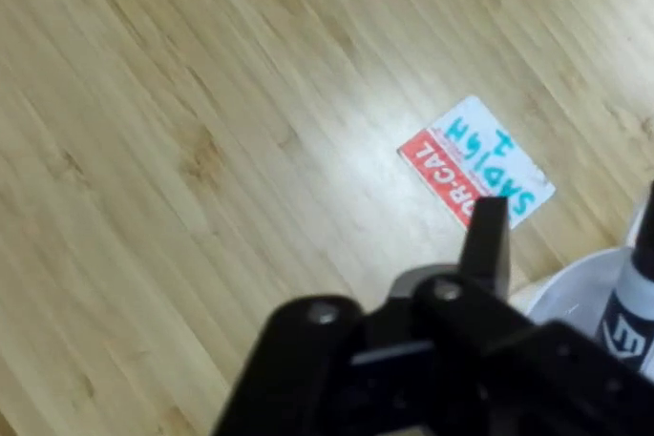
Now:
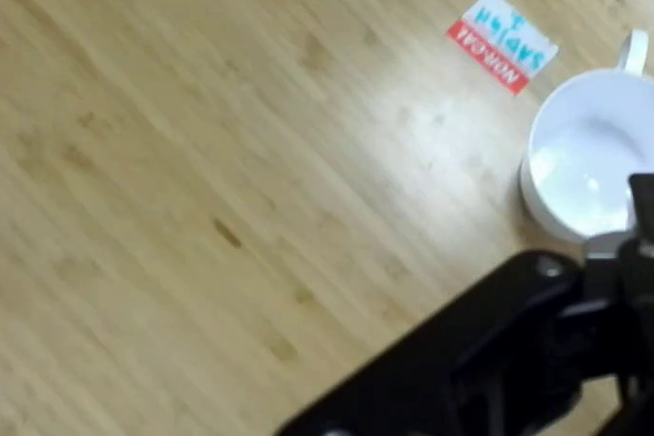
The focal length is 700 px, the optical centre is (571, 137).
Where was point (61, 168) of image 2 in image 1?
out of view
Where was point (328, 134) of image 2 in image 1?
[202, 282]
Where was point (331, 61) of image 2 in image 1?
[226, 171]
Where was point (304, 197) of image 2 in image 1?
[146, 378]
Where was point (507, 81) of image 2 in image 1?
hidden
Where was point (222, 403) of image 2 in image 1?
out of view
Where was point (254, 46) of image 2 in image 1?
[112, 135]
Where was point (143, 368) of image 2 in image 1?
out of view
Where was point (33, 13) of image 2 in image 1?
out of view
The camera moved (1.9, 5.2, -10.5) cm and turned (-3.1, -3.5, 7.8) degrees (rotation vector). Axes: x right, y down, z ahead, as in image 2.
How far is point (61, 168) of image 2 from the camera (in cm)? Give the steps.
Match in image 1: out of view, so can't triangulate
Depth ≈ 32.6 cm
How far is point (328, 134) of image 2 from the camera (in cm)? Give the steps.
Match in image 1: (202, 282)
Lens distortion: small
With the camera's turn undone = (202, 282) rotated by (3.1, 3.5, -7.8) degrees = (278, 283)
Disparity in y = 283 - 134 = 149 px
Pixels from centre = 283 - 137 = 146 px
Depth = (focal length * move down - pixels from centre * move ahead) / disparity = (700 * 5.2 - 146 * (-10.5)) / 149 = (3640 - (-1533)) / 149 = 5173 / 149 = 34.7 cm
